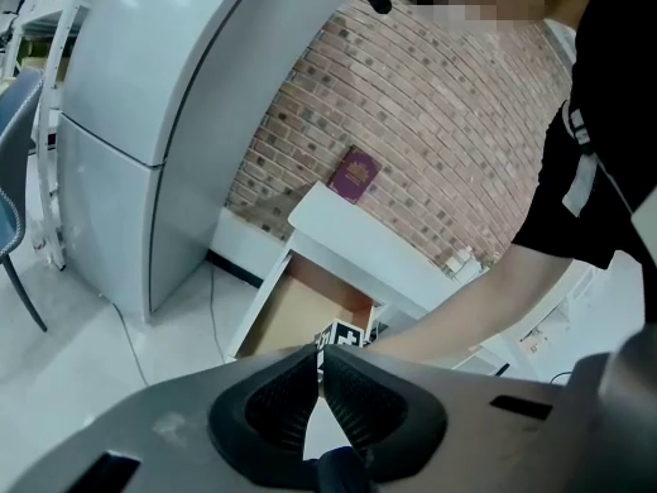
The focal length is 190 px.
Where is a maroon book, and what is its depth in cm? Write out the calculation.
Pixel: (356, 173)
Edge pixels: (339, 164), (369, 185)
Size in pixels = √((369 - 339)² + (185 - 164)²) = 37 px
Physical size ≈ 16.3 cm
Depth = focal length · physical size / size in pixels = 190 · 16.3 / 37 = 83.7 cm
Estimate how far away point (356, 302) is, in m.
0.57
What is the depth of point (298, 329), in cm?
50.4
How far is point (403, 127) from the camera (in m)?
0.72
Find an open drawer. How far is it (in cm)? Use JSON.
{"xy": [300, 316], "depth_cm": 52.3}
